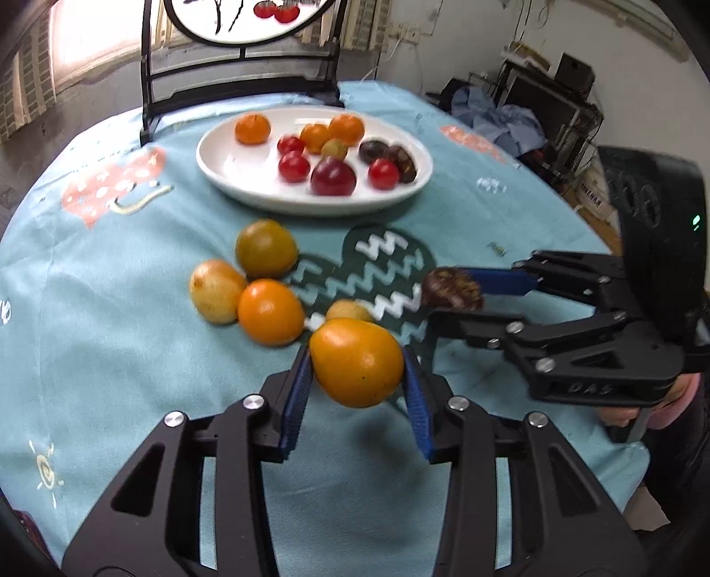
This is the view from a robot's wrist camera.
> Depth of point (339, 425) from the viewer? Report lengths in cm.
~12.9 centimetres
> Depth of point (440, 332) from the viewer? Report lengths in cm.
~14.2 centimetres
> Depth of point (375, 341) from the viewer? Report lengths in cm.
~10.7 centimetres
